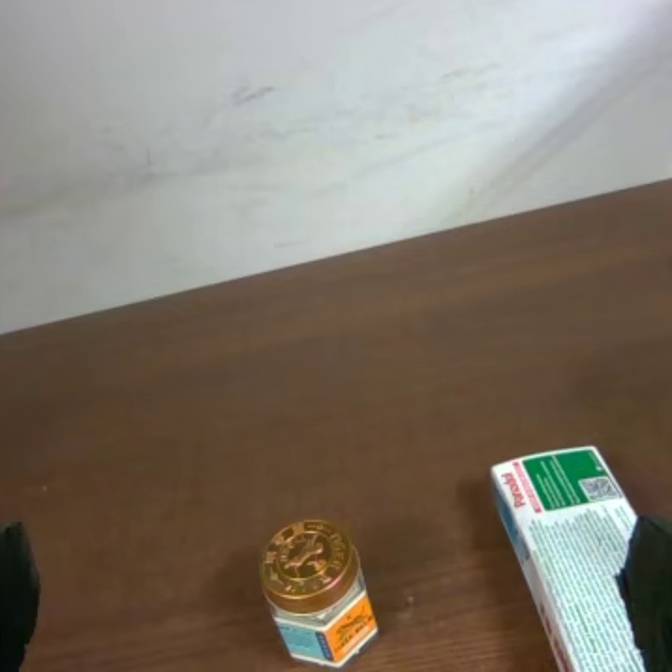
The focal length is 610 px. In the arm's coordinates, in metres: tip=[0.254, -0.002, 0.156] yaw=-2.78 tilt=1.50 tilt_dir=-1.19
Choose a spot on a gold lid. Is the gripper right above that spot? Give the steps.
Gold lid: pixel (310, 558)
Going straight down, the gripper lands: below the image
Error right in the image ≈ -0.035 m
Error up in the image ≈ 0.099 m
Image right, in the arm's axes = (cos(yaw), sin(yaw)) = (cos(-2.78), sin(-2.78)) = (-0.935, -0.354)
Image up, in the arm's axes = (-sin(yaw), cos(yaw)) = (0.354, -0.935)
Move = error right × image right + error up × image up = -0.035 × (-0.935, -0.354) + 0.099 × (0.354, -0.935) = (0.068, -0.080) m
Target = tip + move = (0.254, -0.002) + (0.068, -0.080) = (0.322, -0.082) m
Distance to move = √(0.068² + (-0.080)²) = 0.105 m
Lined up (within 0.02 m)? 0.105 ≥ 0.02, so no
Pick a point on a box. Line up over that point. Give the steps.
Box: pixel (562, 502)
Going straight down, the gripper lands: below the image
Error right in the image ≈ 0.071 m
Error up in the image ≈ 0.129 m
Image right, in the arm's axes = (cos(yaw), sin(yaw)) = (cos(-2.78), sin(-2.78)) = (-0.935, -0.354)
Image up, in the arm's axes = (-sin(yaw), cos(yaw)) = (0.354, -0.935)
Move = error right × image right + error up × image up = 0.071 × (-0.935, -0.354) + 0.129 × (0.354, -0.935) = (-0.021, -0.146) m
Target = tip + move = (0.254, -0.002) + (-0.021, -0.146) = (0.233, -0.148) m
Distance to move = √((-0.021)² + (-0.146)²) = 0.148 m
Already lined up (within 0.02 m)? 0.148 ≥ 0.02, so no
